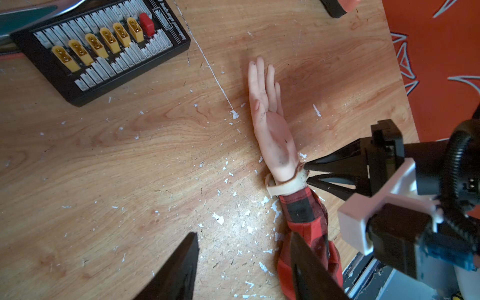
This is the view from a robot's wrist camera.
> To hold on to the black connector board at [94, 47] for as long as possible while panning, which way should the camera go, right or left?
left
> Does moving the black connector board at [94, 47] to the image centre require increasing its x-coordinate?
yes
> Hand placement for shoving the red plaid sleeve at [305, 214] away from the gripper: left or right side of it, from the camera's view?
left
